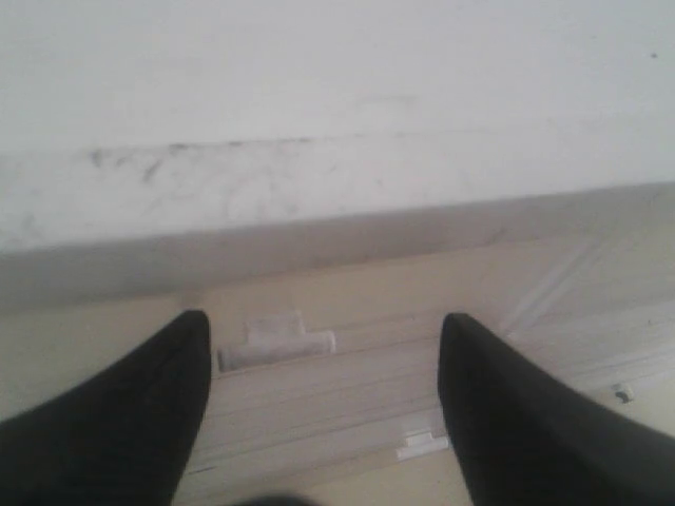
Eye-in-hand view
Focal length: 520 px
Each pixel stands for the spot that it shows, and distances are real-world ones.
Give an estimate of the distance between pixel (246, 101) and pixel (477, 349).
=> 6.5 cm
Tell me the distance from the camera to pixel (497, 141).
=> 10.1 cm
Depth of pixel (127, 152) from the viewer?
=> 8.1 cm
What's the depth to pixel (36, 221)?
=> 7.4 cm
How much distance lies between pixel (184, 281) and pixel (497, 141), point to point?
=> 6.4 cm
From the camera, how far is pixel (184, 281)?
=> 8.9 cm
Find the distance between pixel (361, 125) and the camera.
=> 10.4 cm
